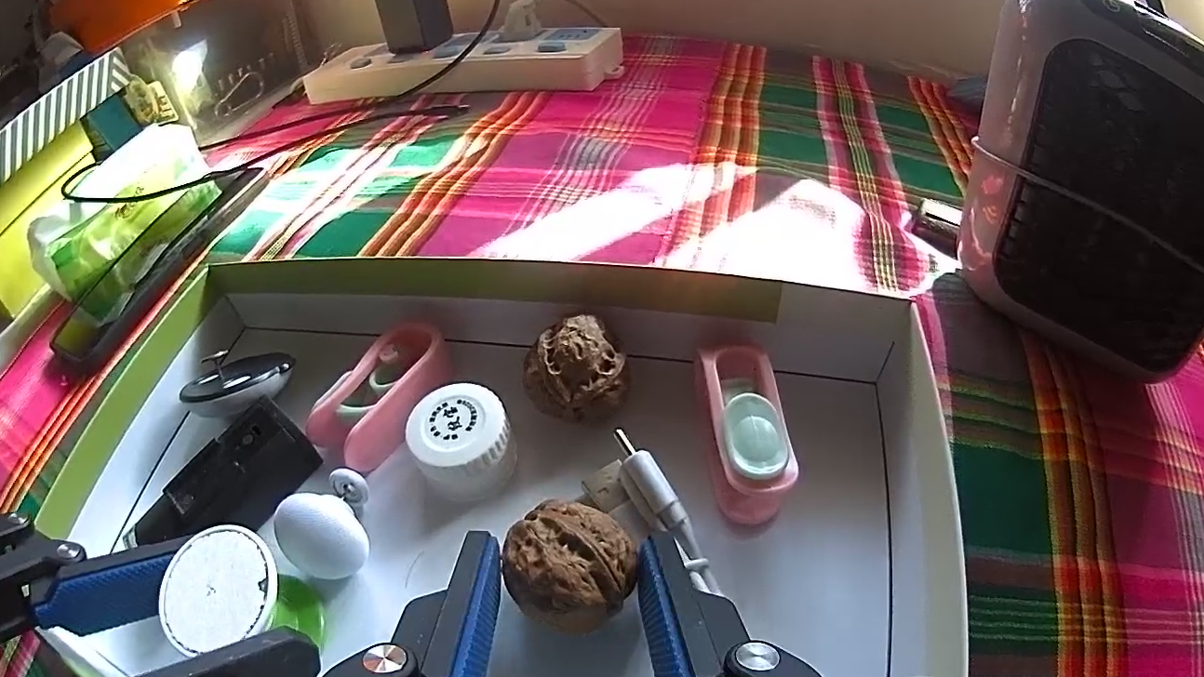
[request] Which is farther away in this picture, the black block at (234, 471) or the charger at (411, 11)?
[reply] It's the charger.
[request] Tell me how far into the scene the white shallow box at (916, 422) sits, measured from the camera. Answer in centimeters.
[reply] About 12.1 centimeters from the camera.
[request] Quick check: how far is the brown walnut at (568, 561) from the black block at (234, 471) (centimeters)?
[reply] 9.8 centimeters or so.
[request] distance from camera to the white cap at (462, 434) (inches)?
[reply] I'd estimate 5.6 inches.
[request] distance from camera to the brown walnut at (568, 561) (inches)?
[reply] It's roughly 4.5 inches from the lens.
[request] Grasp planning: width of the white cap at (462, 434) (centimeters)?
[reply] 2.6 centimeters, roughly.
